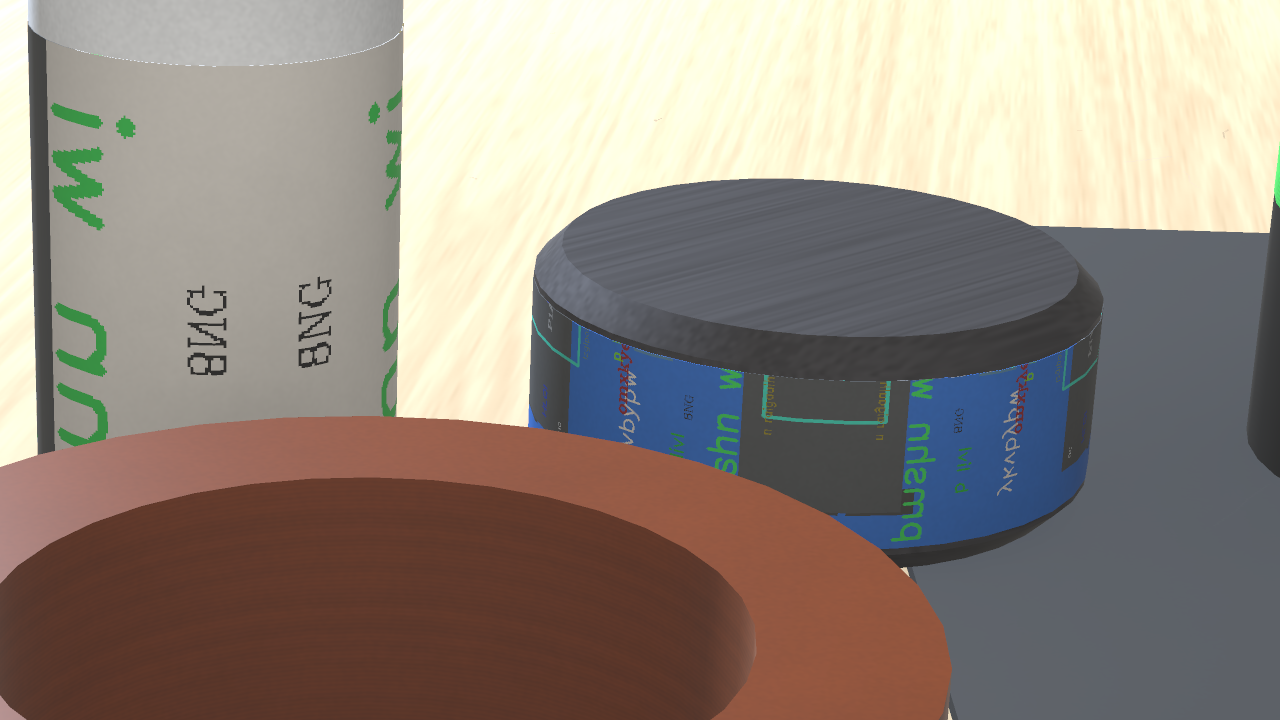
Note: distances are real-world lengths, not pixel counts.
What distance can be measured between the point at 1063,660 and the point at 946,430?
37mm

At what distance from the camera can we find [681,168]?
2.072 feet

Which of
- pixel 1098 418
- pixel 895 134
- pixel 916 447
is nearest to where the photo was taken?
pixel 916 447

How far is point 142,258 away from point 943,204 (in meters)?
0.164

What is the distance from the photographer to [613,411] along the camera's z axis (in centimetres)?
43.4

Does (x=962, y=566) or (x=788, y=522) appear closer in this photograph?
(x=788, y=522)

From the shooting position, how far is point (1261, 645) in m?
0.416

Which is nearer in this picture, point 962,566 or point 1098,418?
point 962,566

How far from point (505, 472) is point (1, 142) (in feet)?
1.033

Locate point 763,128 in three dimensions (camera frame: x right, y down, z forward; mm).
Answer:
(27, -50, 664)

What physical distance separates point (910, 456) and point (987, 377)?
0.050 ft

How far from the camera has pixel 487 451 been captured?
34.6 cm

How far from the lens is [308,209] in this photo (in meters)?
0.361

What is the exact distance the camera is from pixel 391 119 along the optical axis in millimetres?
370

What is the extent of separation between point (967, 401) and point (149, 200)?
0.126 meters

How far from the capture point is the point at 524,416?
492mm

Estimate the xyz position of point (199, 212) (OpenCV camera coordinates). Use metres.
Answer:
(-0.051, -0.017, 0.357)

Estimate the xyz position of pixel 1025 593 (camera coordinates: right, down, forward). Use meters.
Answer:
(0.054, 0.033, 0.429)

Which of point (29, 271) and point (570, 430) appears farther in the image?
point (29, 271)

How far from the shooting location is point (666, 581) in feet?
1.069

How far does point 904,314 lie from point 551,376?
0.053 meters

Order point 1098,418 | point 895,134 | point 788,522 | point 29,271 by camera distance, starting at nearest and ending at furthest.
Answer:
point 788,522, point 1098,418, point 29,271, point 895,134

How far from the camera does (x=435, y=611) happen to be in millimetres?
342
